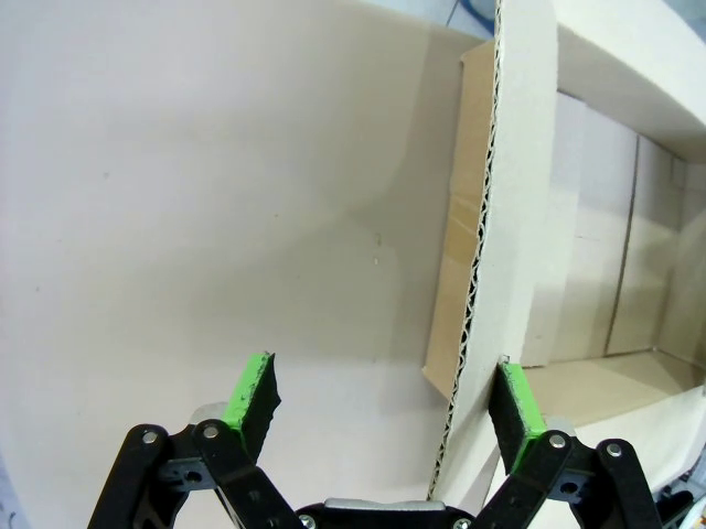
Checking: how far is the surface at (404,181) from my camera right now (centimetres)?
Approximately 27.8 centimetres

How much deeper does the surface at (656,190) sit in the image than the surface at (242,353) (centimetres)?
Approximately 7.8 centimetres

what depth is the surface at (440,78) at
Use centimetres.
Approximately 26.9 centimetres

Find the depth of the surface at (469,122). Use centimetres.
Approximately 26.7 centimetres

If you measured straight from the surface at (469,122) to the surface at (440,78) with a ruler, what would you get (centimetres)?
Approximately 4.1 centimetres

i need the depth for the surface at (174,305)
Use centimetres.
Approximately 25.3 centimetres

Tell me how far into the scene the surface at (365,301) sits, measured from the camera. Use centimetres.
Approximately 28.9 centimetres

